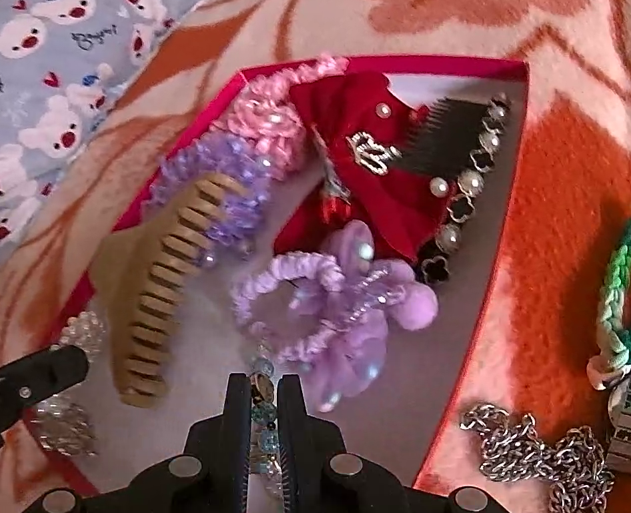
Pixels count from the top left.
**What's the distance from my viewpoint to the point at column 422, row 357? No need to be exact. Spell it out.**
fourteen centimetres

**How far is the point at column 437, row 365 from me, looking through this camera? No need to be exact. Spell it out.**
fourteen centimetres

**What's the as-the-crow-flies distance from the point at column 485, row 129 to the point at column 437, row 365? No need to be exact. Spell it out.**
eleven centimetres

